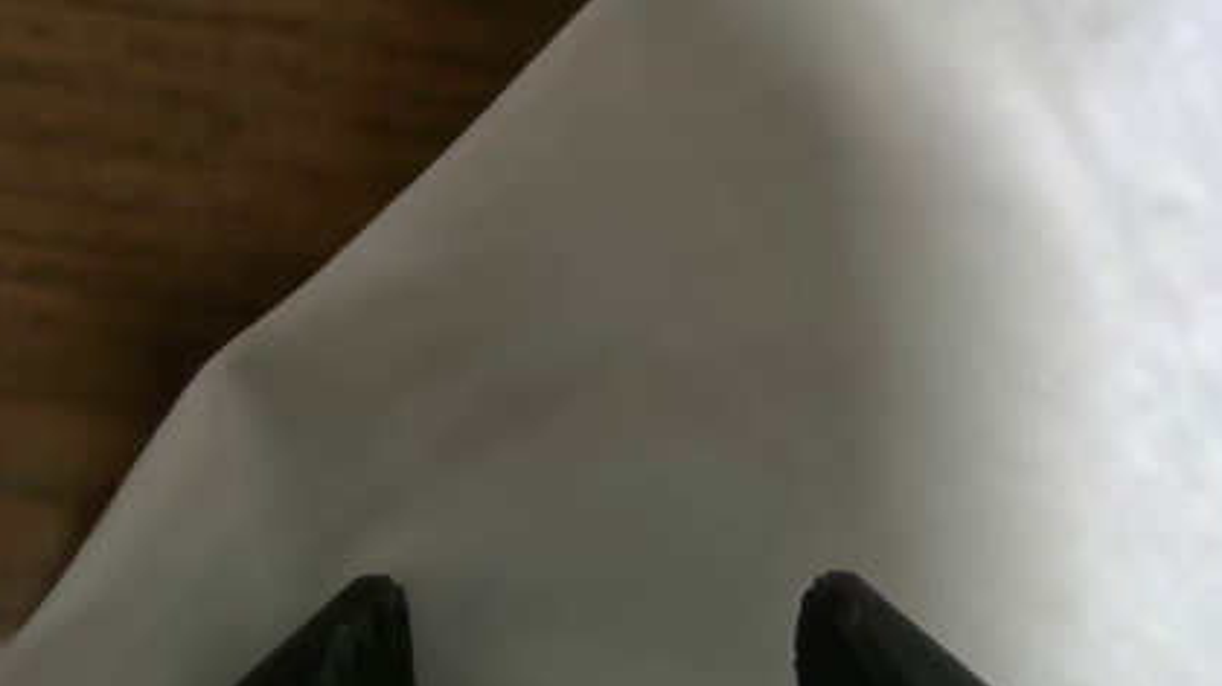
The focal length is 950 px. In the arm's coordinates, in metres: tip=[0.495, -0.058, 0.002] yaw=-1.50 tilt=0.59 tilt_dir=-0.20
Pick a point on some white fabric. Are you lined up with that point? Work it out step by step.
White fabric: at (958, 268)
Spot straight below the gripper: (584, 603)
Gap right in the image ≈ 0.044 m
Gap up in the image ≈ 0.039 m
Image right, in the arm's axes = (cos(yaw), sin(yaw)) = (cos(-1.50), sin(-1.50)) = (0.071, -0.997)
Image up, in the arm's axes = (-sin(yaw), cos(yaw)) = (0.997, 0.071)
Move = gap right · image right + gap up · image up = 0.044 · (0.071, -0.997) + 0.039 · (0.997, 0.071) = (0.042, -0.041) m
Goal = tip + move = (0.495, -0.058) + (0.042, -0.041) = (0.537, -0.099) m
Length of the move = √(0.042² + (-0.041)²) = 0.059 m
Lined up (within 0.02 m)? 0.059 ≥ 0.02, so no
